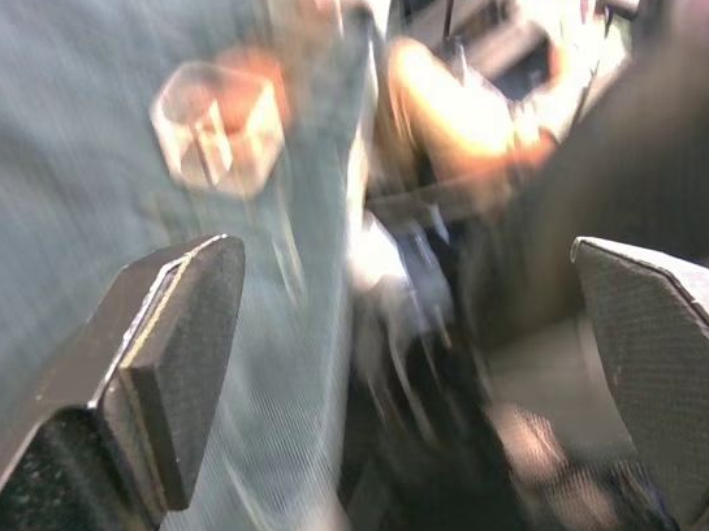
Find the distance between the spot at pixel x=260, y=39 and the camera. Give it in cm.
About 30.5 cm from the camera.

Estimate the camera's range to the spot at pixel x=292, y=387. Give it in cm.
The depth is 21.3 cm.

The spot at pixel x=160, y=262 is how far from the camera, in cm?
Close to 7.7 cm.

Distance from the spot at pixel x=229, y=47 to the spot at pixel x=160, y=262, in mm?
Approximately 241 mm.

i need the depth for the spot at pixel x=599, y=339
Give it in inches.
Roughly 3.8 in.

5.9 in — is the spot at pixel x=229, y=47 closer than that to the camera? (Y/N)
N

